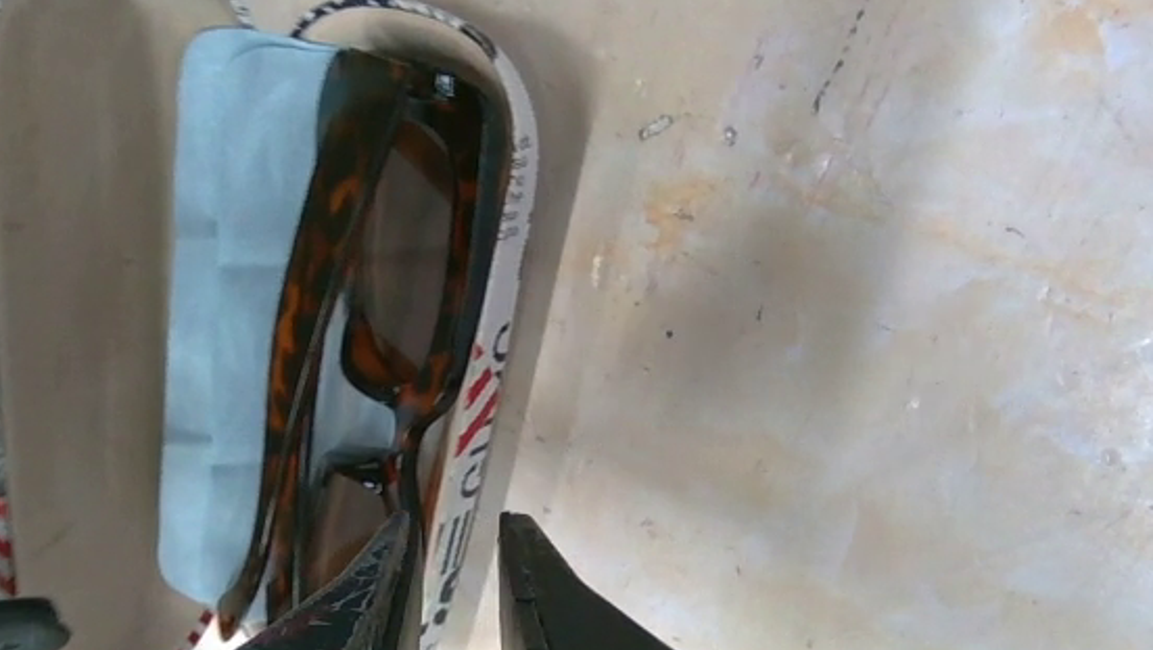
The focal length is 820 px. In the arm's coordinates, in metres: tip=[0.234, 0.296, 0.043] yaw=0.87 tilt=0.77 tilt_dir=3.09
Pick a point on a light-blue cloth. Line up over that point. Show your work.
Light-blue cloth: pixel (249, 86)
Where the gripper would land: (540, 475)
Offset right in the picture ≈ -0.035 m
Offset up in the picture ≈ 0.075 m
Picture right, in the arm's axes = (cos(yaw), sin(yaw)) = (cos(0.87), sin(0.87)) = (0.645, 0.764)
Picture up, in the arm's axes = (-sin(yaw), cos(yaw)) = (-0.764, 0.645)
Move = offset right * picture right + offset up * picture up = -0.035 * (0.645, 0.764) + 0.075 * (-0.764, 0.645) = (-0.080, 0.022) m
Goal = tip + move = (0.234, 0.296) + (-0.080, 0.022) = (0.154, 0.318) m
Length of the move = sqrt((-0.080)^2 + 0.022^2) = 0.083 m
Lined up already (within 0.02 m)? 0.083 >= 0.02, so no
